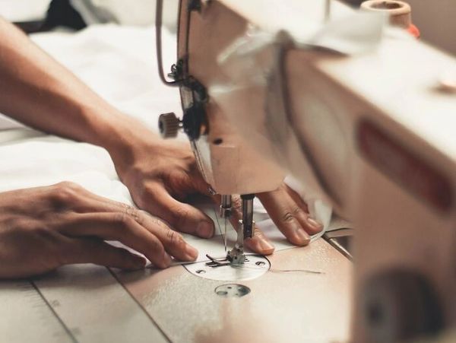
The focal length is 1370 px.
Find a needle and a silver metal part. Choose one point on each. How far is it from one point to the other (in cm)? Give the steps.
Needle: pixel (225, 236), depth ≈ 101.6 cm
Silver metal part: pixel (230, 268), depth ≈ 99.4 cm
Difference in the image plane ≈ 2.3 cm
Depth difference = 101.6 - 99.4 = 2.2 cm
Total distance = √(difference in the image plane² + depth difference²) = √(2.3² + 2.2²) = 3.2 cm
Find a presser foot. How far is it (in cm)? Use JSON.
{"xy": [227, 260], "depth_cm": 100.4}
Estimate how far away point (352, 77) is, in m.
0.750
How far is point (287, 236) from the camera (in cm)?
104.1
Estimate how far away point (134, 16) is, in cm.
147.4
